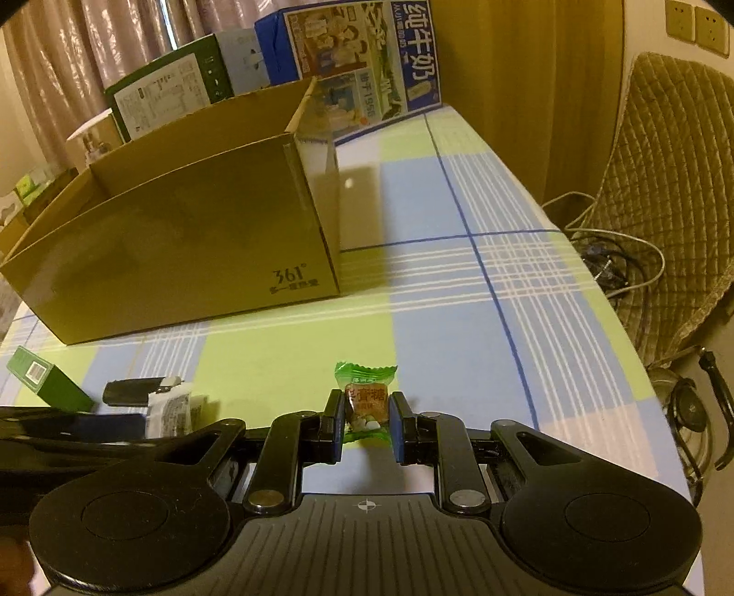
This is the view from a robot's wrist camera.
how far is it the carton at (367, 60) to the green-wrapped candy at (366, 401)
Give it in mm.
Around 492 mm.
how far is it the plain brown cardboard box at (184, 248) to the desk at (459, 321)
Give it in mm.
Around 193 mm.
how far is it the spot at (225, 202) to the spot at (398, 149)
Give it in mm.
Around 313 mm.
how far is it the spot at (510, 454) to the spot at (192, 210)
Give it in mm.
Around 207 mm.
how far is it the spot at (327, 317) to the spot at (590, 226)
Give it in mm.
Around 762 mm.
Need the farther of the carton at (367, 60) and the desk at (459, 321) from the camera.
The carton.
